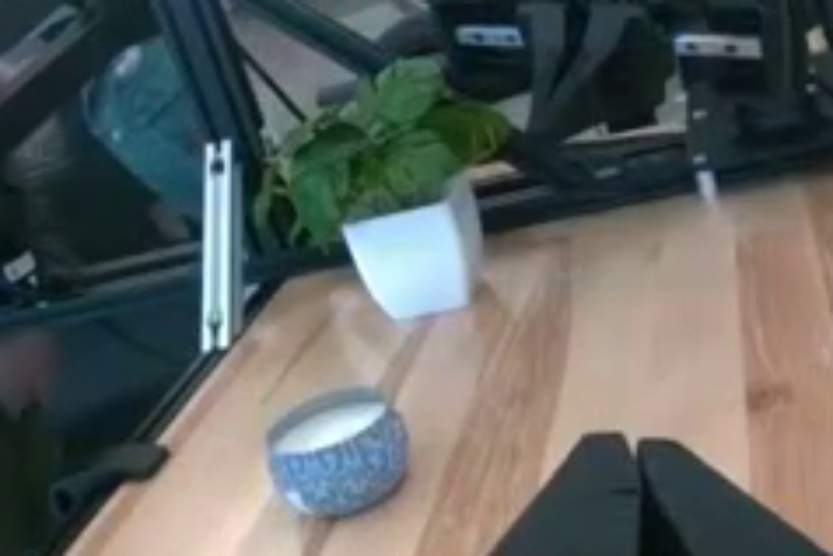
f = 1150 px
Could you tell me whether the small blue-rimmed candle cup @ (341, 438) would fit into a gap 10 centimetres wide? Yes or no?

Yes.

